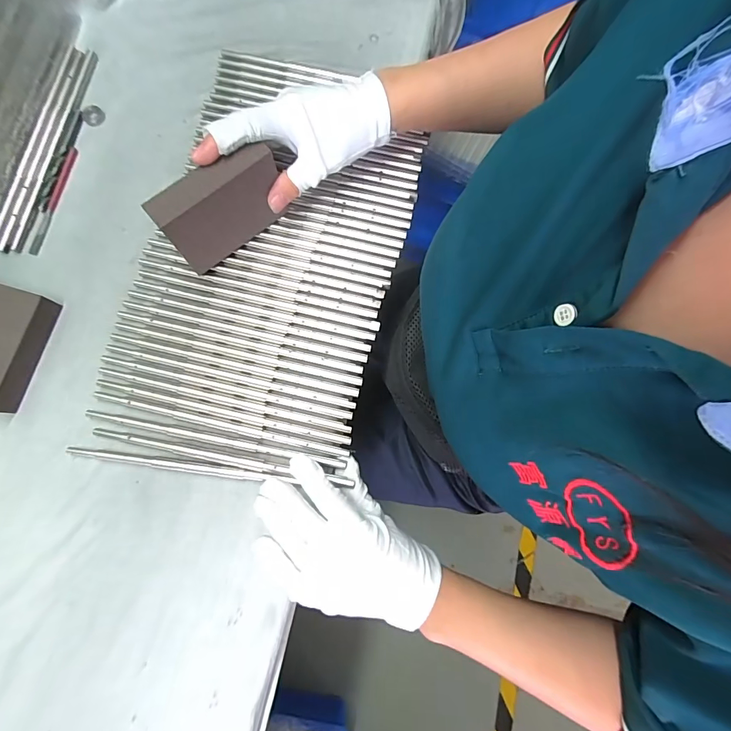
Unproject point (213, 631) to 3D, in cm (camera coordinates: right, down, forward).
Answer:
(-11.3, 19.9, 29.2)

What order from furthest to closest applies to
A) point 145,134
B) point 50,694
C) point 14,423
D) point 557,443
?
point 145,134 > point 14,423 > point 50,694 > point 557,443

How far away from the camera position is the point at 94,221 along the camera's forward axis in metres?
0.355

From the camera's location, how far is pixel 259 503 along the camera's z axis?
1.005ft

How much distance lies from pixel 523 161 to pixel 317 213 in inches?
7.66

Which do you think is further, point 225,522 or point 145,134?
point 145,134

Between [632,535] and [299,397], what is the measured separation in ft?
0.768

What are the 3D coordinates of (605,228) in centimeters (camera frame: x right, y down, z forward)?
(10.4, -5.9, 17.1)

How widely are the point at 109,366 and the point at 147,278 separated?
0.082 m

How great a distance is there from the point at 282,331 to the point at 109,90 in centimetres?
29.9

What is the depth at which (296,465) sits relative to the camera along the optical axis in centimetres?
30.8

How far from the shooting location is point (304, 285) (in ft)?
1.120

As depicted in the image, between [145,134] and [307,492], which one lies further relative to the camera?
[145,134]

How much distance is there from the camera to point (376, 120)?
30.2cm

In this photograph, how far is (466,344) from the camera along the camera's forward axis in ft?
0.766

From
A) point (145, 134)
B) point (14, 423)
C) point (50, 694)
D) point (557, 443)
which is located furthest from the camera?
point (145, 134)

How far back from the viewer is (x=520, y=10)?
3.320ft

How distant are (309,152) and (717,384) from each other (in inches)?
11.35

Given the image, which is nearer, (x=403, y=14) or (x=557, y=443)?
(x=557, y=443)

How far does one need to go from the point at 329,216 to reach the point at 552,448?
0.884ft

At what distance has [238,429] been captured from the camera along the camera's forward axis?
317mm

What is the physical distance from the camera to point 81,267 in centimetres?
34.6

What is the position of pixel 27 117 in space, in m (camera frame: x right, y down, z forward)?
(-0.310, -0.227, 0.360)
